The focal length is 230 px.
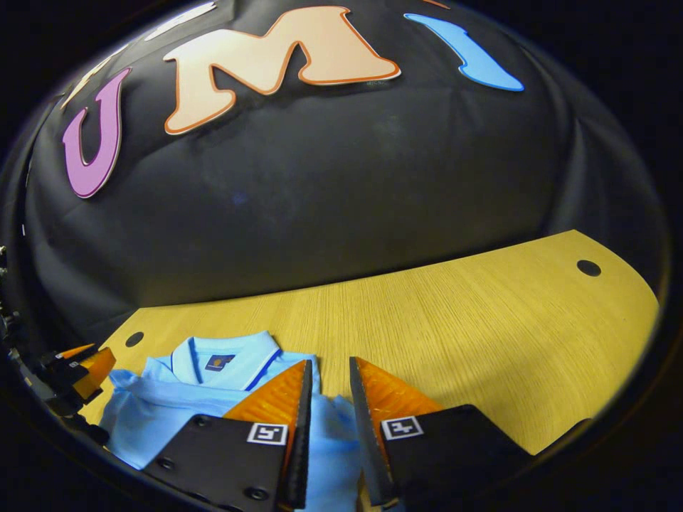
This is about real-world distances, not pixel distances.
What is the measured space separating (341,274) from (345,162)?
7.86 inches

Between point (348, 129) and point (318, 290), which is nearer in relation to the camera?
point (348, 129)

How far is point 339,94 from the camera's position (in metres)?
0.240

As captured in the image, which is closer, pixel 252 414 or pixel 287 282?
pixel 252 414

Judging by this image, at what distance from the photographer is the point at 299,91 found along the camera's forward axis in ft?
0.765

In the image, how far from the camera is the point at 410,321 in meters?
0.265

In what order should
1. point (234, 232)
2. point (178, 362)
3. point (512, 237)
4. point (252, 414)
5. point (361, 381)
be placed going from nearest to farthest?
point (252, 414)
point (361, 381)
point (178, 362)
point (234, 232)
point (512, 237)

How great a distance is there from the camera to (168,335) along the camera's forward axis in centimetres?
30.0

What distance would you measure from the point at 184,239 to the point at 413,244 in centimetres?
37.9

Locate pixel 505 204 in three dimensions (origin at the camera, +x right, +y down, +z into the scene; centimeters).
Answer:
(29.9, -10.7, 32.4)

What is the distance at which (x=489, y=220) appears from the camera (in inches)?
13.39

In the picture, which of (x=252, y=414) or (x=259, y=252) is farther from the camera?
(x=259, y=252)

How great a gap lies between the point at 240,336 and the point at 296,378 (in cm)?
20.7

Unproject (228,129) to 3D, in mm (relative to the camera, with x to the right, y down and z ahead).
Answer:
(-156, -207, 246)

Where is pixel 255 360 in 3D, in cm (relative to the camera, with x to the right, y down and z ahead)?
(-9.9, 14.0, 22.9)

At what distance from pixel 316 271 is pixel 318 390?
21.8 cm

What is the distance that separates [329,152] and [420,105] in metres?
0.166

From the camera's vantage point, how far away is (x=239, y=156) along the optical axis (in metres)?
0.268

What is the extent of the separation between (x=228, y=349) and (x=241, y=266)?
157 mm

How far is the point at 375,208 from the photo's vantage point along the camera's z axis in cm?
32.3

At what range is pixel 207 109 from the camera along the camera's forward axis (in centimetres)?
22.3

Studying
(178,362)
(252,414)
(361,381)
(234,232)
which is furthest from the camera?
(234,232)

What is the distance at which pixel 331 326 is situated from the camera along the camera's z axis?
28.5 cm
